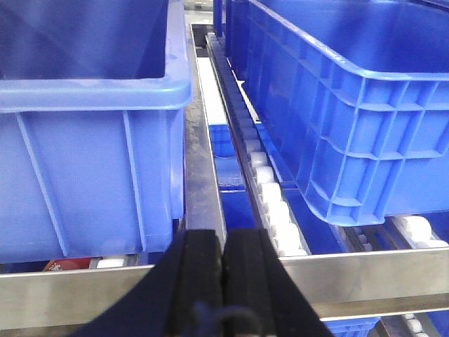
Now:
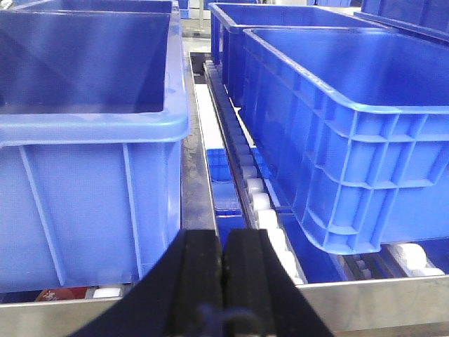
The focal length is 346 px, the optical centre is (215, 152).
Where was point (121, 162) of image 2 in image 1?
[121, 131]
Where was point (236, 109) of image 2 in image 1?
[240, 83]
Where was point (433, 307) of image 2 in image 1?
[437, 278]
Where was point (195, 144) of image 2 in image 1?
[197, 118]
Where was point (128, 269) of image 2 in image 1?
[131, 240]
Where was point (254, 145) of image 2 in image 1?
[258, 121]
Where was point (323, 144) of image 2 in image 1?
[329, 114]
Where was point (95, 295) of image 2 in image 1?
[99, 266]
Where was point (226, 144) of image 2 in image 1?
[229, 118]
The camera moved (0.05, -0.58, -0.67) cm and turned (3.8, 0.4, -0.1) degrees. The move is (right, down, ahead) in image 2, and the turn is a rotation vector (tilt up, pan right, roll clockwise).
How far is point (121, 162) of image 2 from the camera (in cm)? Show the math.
Match in image 1: (121, 131)
Lens distortion: small
Corrected for the turn = (121, 131) rotated by (-3.8, -0.4, 0.1) degrees = (119, 154)
Shift in y = 154 - 162 = -8 px, too small to triangulate
Estimated depth ~ 23.8 cm
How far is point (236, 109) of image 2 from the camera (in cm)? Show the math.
Match in image 1: (240, 83)
Lens distortion: small
Corrected for the turn = (240, 83) rotated by (-3.8, -0.4, 0.1) degrees = (237, 107)
Shift in y = 107 - 109 = -2 px, too small to triangulate
Estimated depth ~ 70.2 cm
